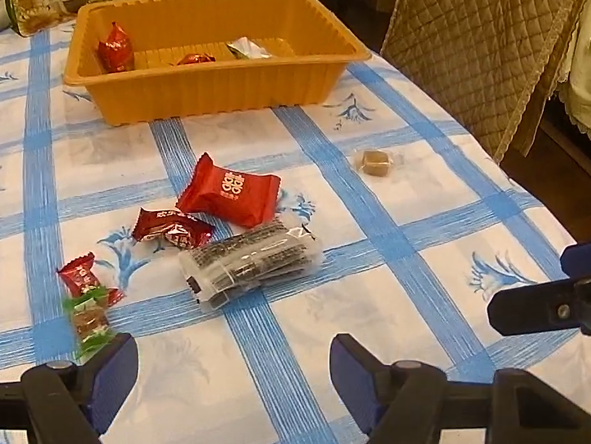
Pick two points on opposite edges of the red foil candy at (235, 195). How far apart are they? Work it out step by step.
Physical size ≈ 6.3 cm
Edge pixels: (190, 180), (274, 208)
Size in pixels = √((274 − 190)² + (208 − 180)²) = 89 px
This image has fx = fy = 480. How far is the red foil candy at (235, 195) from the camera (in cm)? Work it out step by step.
Distance = focal length × physical size ÷ size in pixels = 480 × 6.3 ÷ 89 = 34.0 cm
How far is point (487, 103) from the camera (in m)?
0.81
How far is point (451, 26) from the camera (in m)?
0.84
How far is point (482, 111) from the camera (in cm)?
83.2
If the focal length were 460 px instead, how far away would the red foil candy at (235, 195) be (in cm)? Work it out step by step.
Distance = focal length × physical size ÷ size in pixels = 460 × 6.3 ÷ 89 = 32.6 cm
